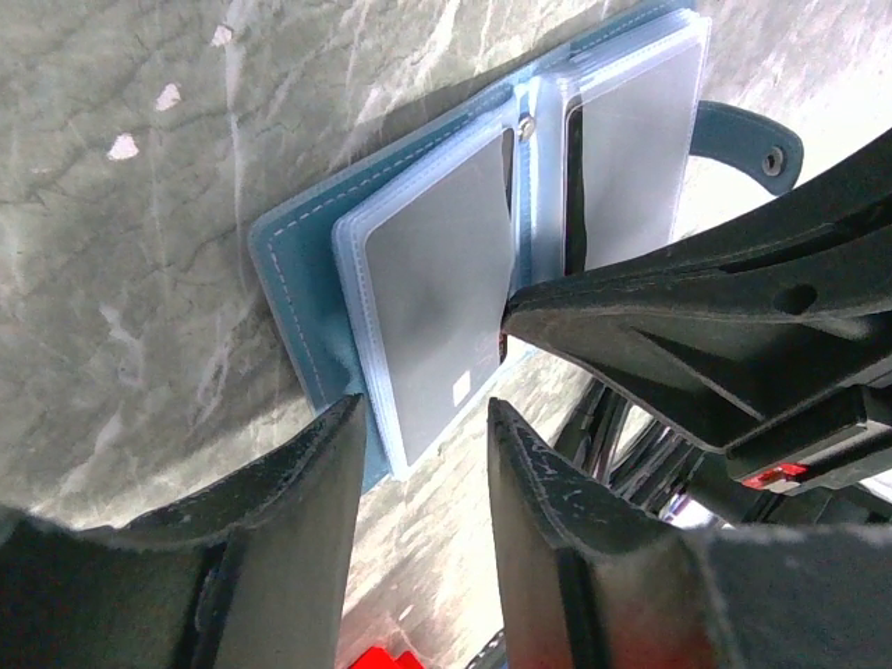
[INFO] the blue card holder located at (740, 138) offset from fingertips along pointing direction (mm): 92
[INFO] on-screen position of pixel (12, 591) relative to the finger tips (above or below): below
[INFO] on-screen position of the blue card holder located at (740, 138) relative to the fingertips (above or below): above
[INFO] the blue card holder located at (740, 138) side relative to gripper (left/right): right
